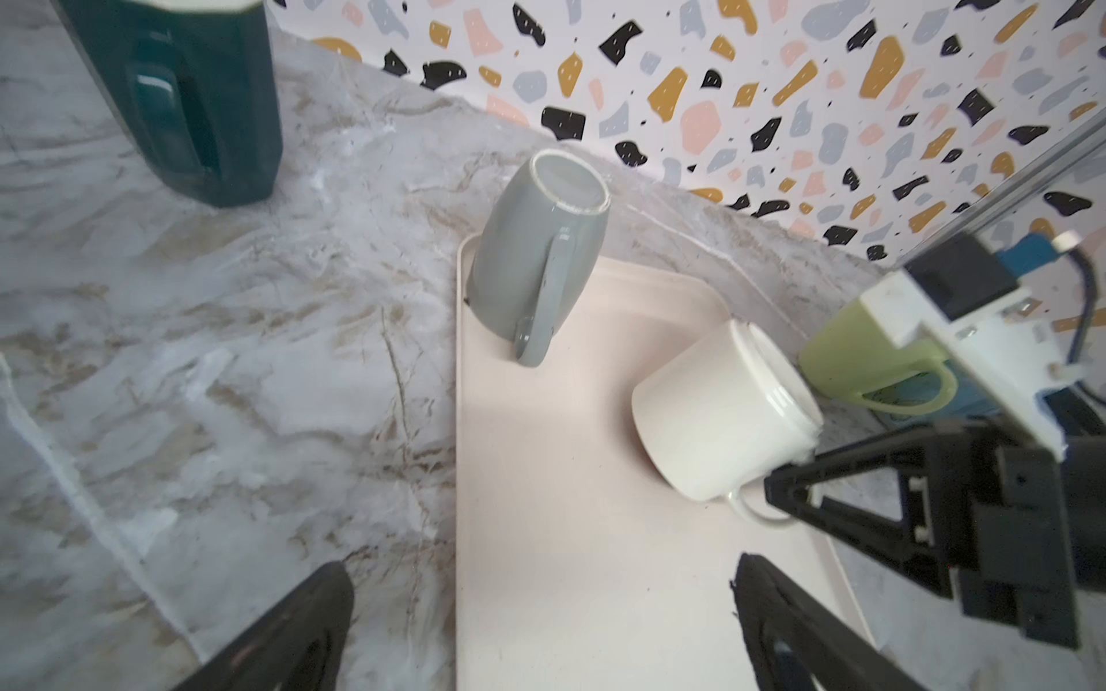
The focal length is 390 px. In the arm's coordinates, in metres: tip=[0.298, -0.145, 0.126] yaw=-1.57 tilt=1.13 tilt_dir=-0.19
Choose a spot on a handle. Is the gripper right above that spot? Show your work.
Handle: at (536, 327)
Going straight down, the gripper lands at: (456, 616)
Error right in the image ~ 0.021 m
Error up in the image ~ 0.134 m
Image right, in the arm's axes = (cos(yaw), sin(yaw)) = (cos(-1.57), sin(-1.57)) = (0.001, -1.000)
Image up, in the arm's axes = (-sin(yaw), cos(yaw)) = (1.000, 0.001)
Move = error right * image right + error up * image up = 0.021 * (0.001, -1.000) + 0.134 * (1.000, 0.001) = (0.134, -0.021) m
Goal = tip + move = (0.298, -0.145) + (0.134, -0.021) = (0.432, -0.166) m
Distance to move = sqrt(0.134**2 + (-0.021)**2) = 0.136 m
Lined up (within 0.02 m)? 0.136 >= 0.02, so no
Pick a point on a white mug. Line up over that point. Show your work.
White mug: at (727, 416)
Going straight down, the gripper lands at: (456, 616)
Error right in the image ~ 0.123 m
Error up in the image ~ 0.085 m
Image right, in the arm's axes = (cos(yaw), sin(yaw)) = (cos(-1.57), sin(-1.57)) = (0.001, -1.000)
Image up, in the arm's axes = (-sin(yaw), cos(yaw)) = (1.000, 0.001)
Move = error right * image right + error up * image up = 0.123 * (0.001, -1.000) + 0.085 * (1.000, 0.001) = (0.085, -0.123) m
Goal = tip + move = (0.298, -0.145) + (0.085, -0.123) = (0.383, -0.268) m
Distance to move = sqrt(0.085**2 + (-0.123)**2) = 0.150 m
Lined up already (within 0.02 m)? 0.150 >= 0.02, so no
